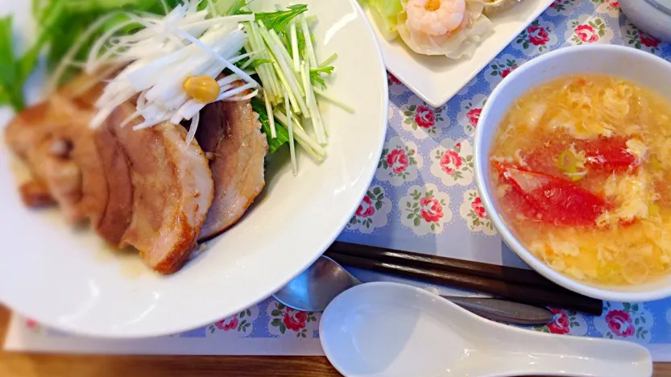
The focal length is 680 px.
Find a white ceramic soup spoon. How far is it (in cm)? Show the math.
Location: (455, 345)
Endpoints: (320, 329), (651, 367)
Size in pixels = √((651 - 320)² + (367 - 329)²) = 333 px
True size ≈ 14.1 cm
Distance = focal length × true size / size in pixels = 680 × 14.1 / 333 = 28.8 cm
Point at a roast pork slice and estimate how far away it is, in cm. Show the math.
Location: (164, 192)
Endpoints: (130, 105), (174, 271)
Size in pixels = √((174 - 130)² + (271 - 105)²) = 172 px
True size ≈ 6.3 cm
Distance = focal length × true size / size in pixels = 680 × 6.3 / 172 = 24.9 cm
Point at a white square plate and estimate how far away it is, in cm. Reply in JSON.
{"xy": [506, 22], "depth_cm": 35.0}
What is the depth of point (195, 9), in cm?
26.9
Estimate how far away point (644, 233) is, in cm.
29.0
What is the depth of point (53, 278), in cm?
22.6
